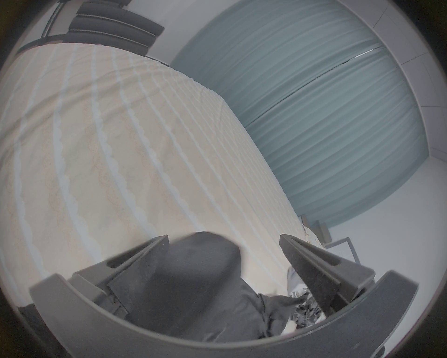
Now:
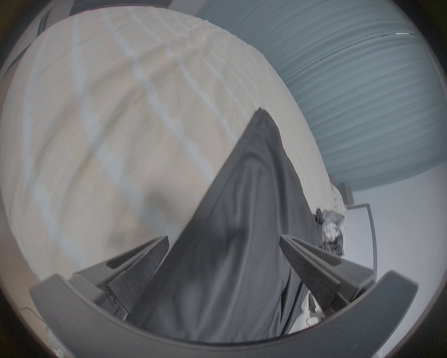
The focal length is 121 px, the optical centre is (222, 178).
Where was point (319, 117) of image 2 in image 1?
[283, 158]
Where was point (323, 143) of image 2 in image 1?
[290, 184]
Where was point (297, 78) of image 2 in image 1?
[259, 122]
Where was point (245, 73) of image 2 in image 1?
[161, 111]
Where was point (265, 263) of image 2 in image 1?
out of view
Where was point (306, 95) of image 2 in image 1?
[268, 137]
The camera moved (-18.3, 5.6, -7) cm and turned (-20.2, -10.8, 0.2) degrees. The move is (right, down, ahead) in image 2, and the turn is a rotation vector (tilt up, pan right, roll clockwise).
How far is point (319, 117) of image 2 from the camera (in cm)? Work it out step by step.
In image 1: (283, 158)
Lens distortion: too large to triangulate
Depth: about 103.1 cm
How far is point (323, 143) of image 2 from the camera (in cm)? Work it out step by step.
In image 1: (290, 184)
Lens distortion: too large to triangulate
Depth: about 115.7 cm
